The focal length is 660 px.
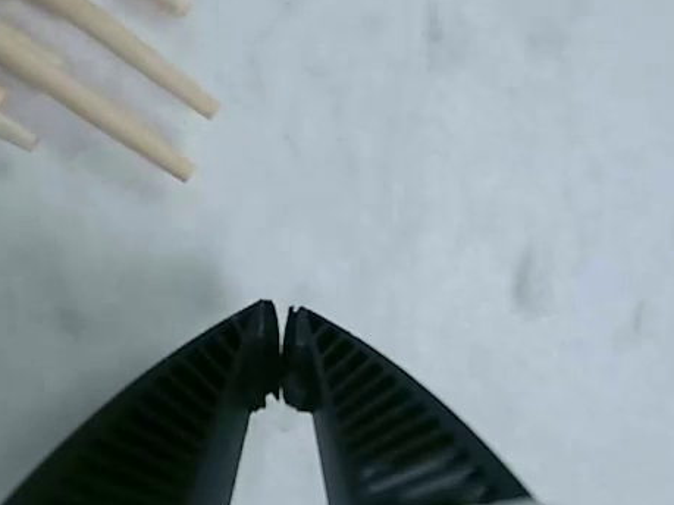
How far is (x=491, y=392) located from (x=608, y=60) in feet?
0.359

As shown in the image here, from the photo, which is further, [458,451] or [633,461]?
[633,461]

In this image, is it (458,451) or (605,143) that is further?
(605,143)

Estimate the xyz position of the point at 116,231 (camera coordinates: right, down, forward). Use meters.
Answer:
(-0.051, -0.005, 0.152)

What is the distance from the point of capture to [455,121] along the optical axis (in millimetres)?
186

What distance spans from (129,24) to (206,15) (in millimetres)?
19

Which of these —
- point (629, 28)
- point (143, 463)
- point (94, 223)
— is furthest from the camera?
point (629, 28)

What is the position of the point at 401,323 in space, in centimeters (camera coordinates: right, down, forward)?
(1.8, 1.9, 17.9)

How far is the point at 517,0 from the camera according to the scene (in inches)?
7.76

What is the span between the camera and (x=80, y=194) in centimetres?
15.0

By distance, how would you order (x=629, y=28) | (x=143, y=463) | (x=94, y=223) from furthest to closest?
(x=629, y=28)
(x=94, y=223)
(x=143, y=463)

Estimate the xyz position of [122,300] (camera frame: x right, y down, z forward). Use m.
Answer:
(-0.049, 0.011, 0.152)

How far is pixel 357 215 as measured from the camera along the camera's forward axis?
6.82 inches

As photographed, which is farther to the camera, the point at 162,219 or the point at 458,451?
the point at 162,219

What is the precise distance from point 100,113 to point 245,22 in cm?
4.6

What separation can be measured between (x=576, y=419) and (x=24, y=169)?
0.165 m

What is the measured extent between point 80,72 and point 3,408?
0.251 ft

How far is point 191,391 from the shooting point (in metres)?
0.109

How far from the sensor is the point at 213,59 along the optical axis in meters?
0.163

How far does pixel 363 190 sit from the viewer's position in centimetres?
17.4

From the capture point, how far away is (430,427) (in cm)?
10.1

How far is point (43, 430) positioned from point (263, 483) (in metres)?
0.053

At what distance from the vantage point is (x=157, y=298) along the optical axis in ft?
0.506
